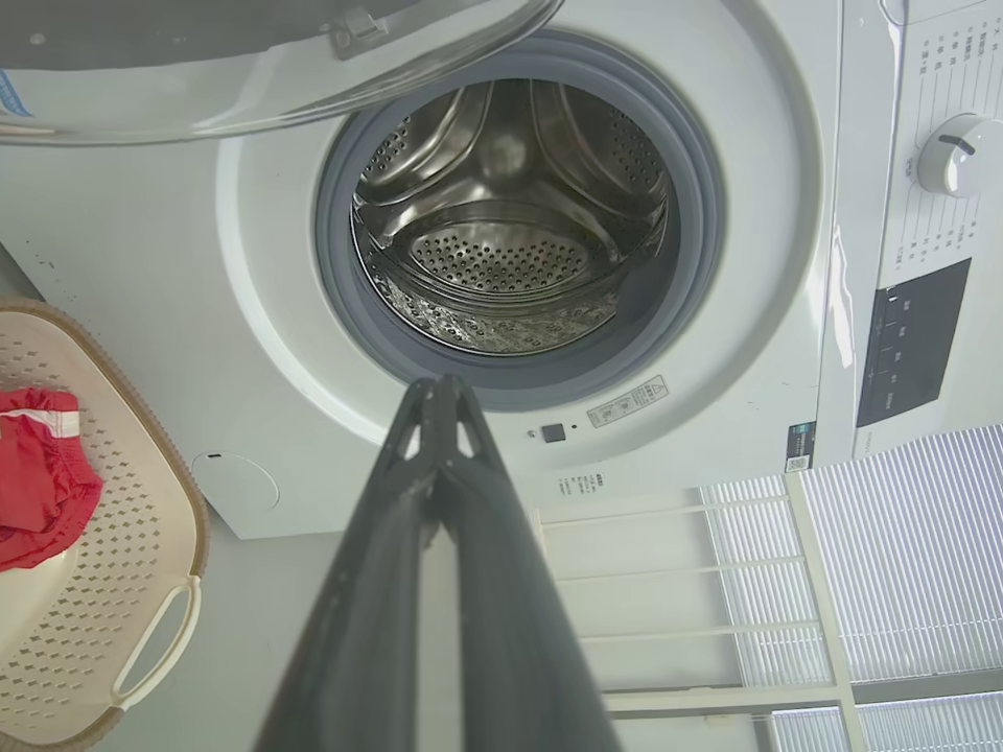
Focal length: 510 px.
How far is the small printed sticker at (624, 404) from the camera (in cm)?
51.6
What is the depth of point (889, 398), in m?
0.480
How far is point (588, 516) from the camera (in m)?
1.907
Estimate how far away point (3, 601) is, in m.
0.445
